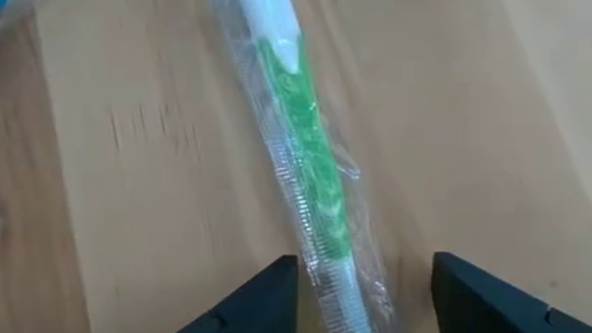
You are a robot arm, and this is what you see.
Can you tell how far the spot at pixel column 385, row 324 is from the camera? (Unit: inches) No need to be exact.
Approximately 4in
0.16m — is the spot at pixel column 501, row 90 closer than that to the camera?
Yes
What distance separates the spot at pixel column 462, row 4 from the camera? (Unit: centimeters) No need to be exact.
Approximately 13cm
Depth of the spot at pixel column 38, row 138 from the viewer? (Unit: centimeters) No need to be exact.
Approximately 12cm
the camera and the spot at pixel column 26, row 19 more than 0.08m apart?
Yes
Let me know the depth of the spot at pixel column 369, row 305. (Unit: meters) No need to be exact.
Approximately 0.11m
